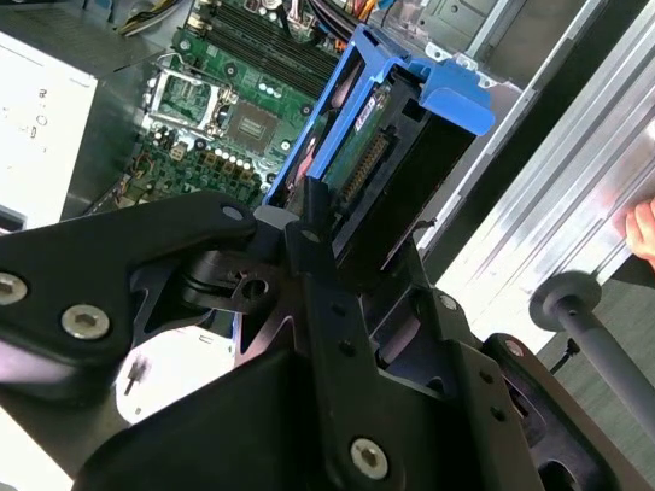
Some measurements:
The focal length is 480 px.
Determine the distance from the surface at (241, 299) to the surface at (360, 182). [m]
0.049 m
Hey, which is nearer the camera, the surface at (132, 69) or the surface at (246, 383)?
the surface at (246, 383)
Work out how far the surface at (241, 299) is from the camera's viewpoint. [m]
0.108 m
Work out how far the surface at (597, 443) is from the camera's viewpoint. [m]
0.094 m
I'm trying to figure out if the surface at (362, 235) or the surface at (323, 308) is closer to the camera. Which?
the surface at (323, 308)
